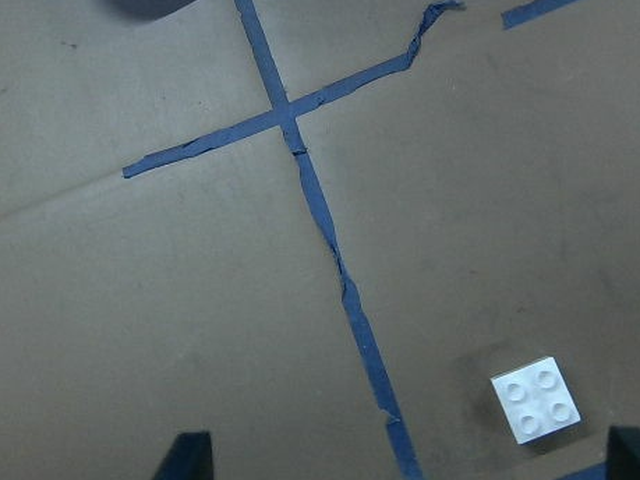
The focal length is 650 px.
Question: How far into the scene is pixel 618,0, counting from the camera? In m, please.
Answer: About 0.345 meters

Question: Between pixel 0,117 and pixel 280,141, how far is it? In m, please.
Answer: About 0.180 meters

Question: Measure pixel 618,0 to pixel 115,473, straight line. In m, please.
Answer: About 0.378 meters

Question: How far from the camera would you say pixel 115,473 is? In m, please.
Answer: About 0.363 meters

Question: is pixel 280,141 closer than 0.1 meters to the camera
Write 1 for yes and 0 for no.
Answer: 0

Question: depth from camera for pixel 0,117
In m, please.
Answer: About 0.411 meters

